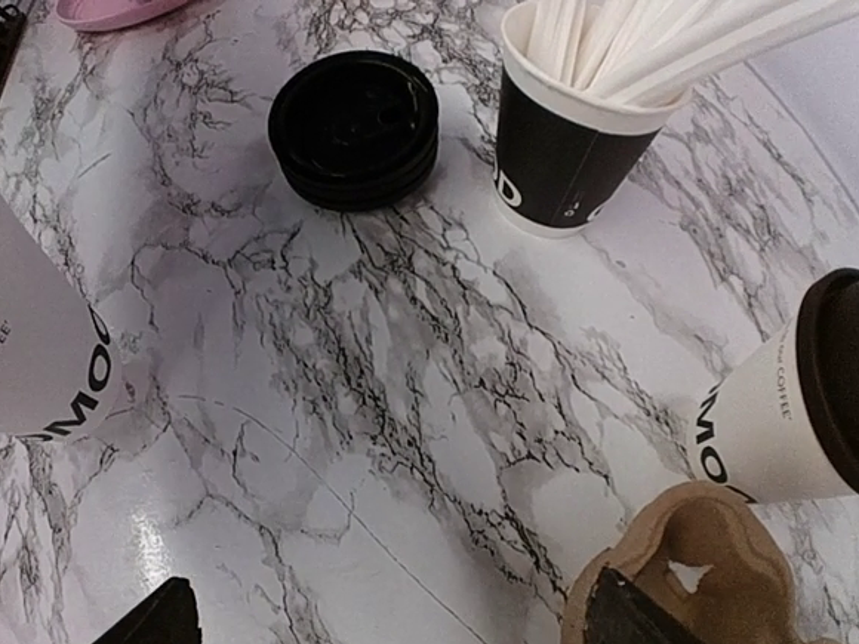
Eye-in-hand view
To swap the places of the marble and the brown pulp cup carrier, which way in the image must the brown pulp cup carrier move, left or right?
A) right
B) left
B)
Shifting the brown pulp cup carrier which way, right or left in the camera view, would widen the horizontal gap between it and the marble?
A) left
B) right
B)
